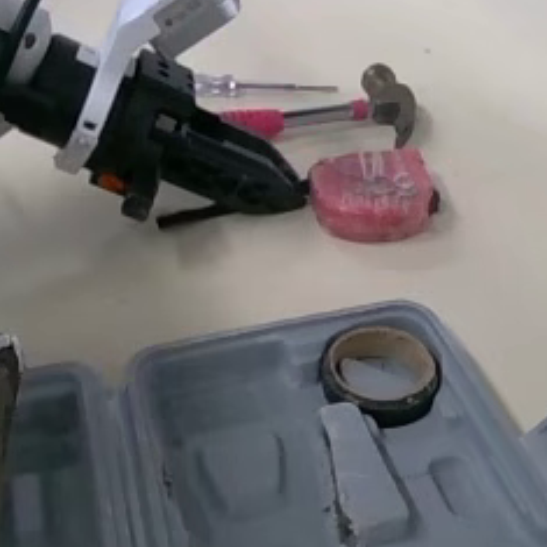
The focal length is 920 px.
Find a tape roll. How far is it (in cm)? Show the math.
Pixel: (382, 371)
Edges: (327, 345), (433, 398)
Size in pixels = sqrt((433 - 327)**2 + (398 - 345)**2) = 119 px
Physical size ~ 4.2 cm
Distance from the camera = focal length * physical size / size in pixels = 920 * 4.2 / 119 = 32.5 cm
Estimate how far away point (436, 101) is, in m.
0.55
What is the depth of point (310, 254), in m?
0.43
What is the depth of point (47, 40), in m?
0.40
